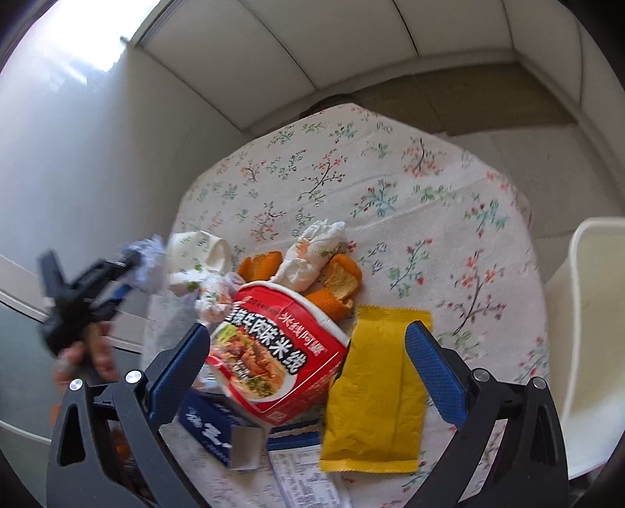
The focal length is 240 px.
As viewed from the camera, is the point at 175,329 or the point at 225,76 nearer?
the point at 175,329

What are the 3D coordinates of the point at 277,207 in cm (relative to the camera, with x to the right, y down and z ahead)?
(-3.8, -6.3, 29.4)

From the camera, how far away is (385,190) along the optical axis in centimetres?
23.0

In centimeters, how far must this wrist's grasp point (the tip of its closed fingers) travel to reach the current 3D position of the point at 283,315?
4.4

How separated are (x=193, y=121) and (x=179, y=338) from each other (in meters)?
0.789

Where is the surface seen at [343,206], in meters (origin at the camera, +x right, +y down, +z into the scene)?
(0.037, -0.054, 0.246)

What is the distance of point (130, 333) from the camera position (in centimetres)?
39.8

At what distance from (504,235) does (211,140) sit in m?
0.951

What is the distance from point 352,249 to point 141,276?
26.5cm

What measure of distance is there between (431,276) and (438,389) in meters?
0.119

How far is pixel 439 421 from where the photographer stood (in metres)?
0.127

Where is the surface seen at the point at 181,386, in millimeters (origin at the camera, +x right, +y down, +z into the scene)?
(-49, 49, 74)

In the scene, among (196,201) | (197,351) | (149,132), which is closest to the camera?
(197,351)

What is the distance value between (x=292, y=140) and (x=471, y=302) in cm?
31.7

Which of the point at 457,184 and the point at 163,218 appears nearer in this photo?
the point at 457,184

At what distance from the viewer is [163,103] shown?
0.607 meters

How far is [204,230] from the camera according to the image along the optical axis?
372 millimetres

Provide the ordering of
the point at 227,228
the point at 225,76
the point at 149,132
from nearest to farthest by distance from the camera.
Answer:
the point at 227,228
the point at 149,132
the point at 225,76

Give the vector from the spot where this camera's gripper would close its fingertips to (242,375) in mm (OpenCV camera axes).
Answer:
(-45, 42, 14)

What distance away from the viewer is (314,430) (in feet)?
0.529

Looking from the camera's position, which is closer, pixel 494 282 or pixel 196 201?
pixel 494 282

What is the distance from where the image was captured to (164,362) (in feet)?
0.239

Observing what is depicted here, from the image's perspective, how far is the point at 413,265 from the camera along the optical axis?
0.186 metres

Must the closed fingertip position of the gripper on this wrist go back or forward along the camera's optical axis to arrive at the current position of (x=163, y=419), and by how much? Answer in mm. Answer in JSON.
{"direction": "back", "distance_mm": 73}

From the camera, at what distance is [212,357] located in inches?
6.34

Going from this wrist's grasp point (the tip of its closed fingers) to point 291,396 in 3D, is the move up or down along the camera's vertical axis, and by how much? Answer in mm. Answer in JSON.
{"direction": "down", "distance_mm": 56}

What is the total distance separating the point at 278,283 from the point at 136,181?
0.627 meters
